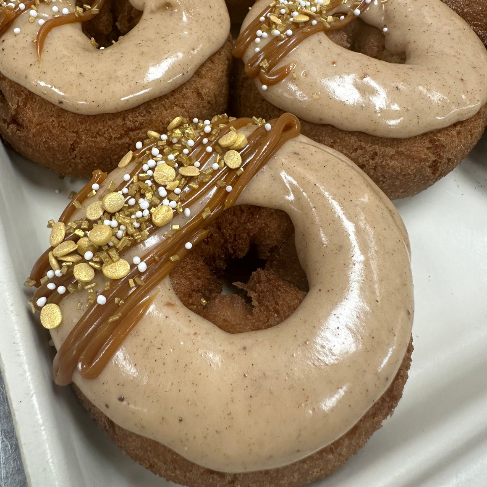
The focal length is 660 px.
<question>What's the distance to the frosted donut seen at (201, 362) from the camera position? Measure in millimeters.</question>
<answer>roughly 140 millimeters</answer>
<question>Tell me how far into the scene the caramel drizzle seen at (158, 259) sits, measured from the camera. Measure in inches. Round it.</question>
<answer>roughly 6 inches</answer>
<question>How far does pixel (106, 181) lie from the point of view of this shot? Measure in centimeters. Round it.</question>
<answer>roughly 16 centimeters</answer>
